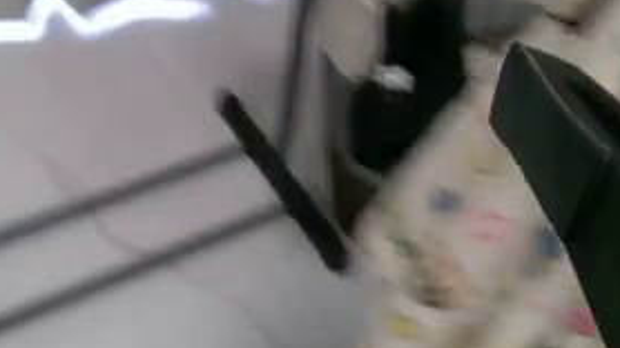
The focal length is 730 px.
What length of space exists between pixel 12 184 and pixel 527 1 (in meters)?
0.86

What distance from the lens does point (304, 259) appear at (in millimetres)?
1196

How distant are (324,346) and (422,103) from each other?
434 millimetres

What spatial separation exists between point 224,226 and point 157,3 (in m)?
0.52

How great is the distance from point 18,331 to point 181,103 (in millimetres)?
514

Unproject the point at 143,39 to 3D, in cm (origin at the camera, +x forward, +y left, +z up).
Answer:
(141.7, 33.0, 26.8)

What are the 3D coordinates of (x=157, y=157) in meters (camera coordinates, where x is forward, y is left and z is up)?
(1.266, 0.268, 0.028)

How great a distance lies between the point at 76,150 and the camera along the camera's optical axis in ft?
4.05

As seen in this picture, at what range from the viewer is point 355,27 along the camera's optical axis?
936 millimetres

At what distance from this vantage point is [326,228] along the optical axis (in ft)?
3.98

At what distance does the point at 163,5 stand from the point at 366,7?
26.35 inches

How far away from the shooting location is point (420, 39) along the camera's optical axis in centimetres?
80.9

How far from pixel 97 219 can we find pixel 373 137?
52.2cm

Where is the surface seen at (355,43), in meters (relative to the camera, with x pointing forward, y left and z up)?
(0.946, -0.055, 0.166)

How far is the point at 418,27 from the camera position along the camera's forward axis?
804 millimetres

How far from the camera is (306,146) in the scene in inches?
52.83

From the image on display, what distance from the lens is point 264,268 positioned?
46.18 inches

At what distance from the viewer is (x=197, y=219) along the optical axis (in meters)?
1.21
